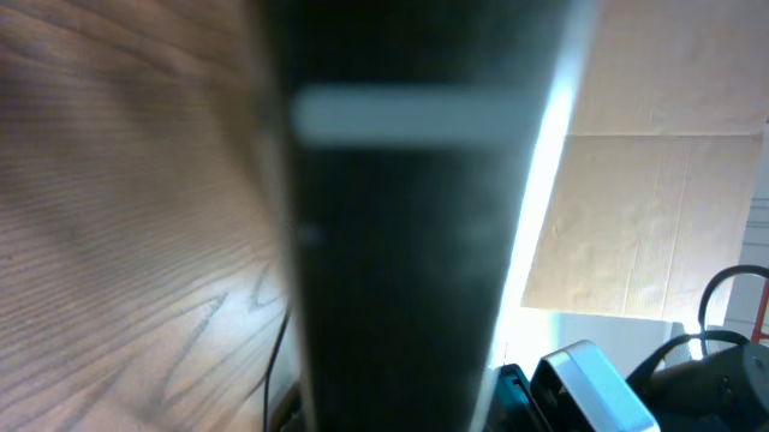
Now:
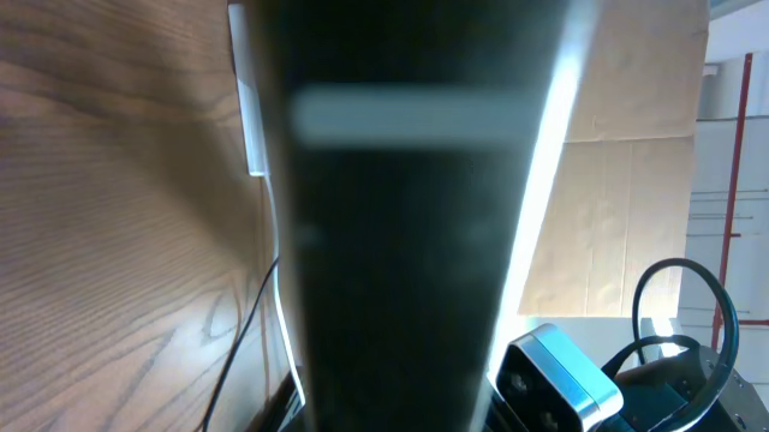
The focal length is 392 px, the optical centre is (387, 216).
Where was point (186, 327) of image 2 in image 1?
[238, 292]
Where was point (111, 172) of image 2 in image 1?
[180, 132]
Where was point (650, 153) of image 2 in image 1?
[711, 150]
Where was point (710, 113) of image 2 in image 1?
out of view
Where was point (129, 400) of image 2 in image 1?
[185, 356]
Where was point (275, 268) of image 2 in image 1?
hidden
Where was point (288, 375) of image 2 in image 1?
hidden
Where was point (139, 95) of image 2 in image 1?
[208, 58]
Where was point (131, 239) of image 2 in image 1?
[194, 201]
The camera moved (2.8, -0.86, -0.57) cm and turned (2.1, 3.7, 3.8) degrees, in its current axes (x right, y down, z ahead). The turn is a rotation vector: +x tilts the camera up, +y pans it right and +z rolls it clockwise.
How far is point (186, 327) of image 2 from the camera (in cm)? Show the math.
Match in image 1: (238, 292)
Lens distortion: small
Corrected for the turn = (238, 292) rotated by (-2.1, -3.7, -3.8) degrees = (213, 320)
Parallax in x = 213 − 186 = 27 px
Pixels from centre = 213 − 387 = -174 px
Depth = (focal length × move right − pixels from centre × move ahead) ÷ parallax = (392 × 2.8 − (-174) × (-0.57)) ÷ 27 = (1097.6 − 99.18) ÷ 27 = 998.42 ÷ 27 = 37.0 cm
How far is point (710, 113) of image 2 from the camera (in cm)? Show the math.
Match in image 1: out of view, so can't triangulate
Depth by eye ≈ 256.9 cm
